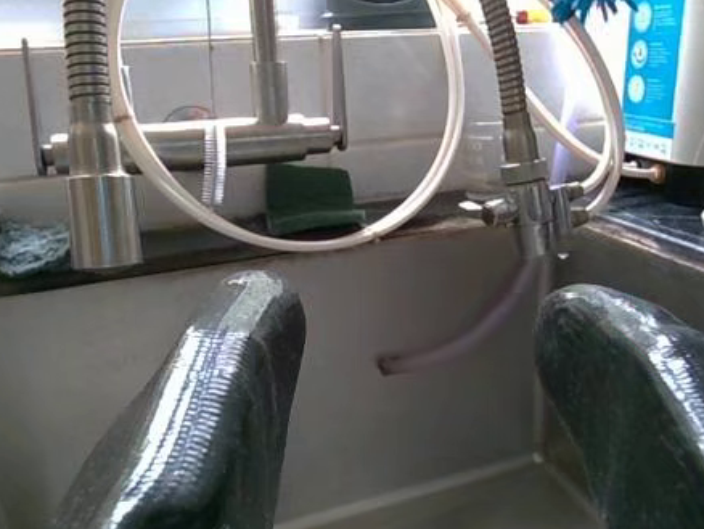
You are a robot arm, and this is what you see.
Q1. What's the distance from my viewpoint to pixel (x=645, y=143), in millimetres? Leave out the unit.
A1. 468

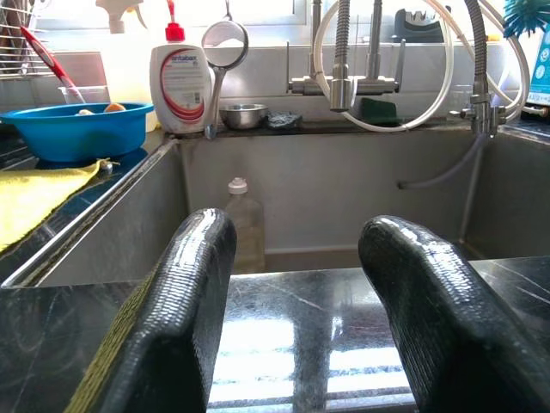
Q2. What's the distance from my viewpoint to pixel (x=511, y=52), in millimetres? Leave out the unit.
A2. 600

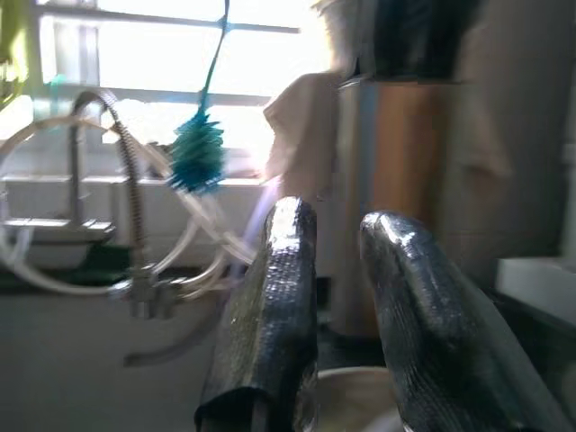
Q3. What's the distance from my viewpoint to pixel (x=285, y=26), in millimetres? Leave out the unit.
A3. 557

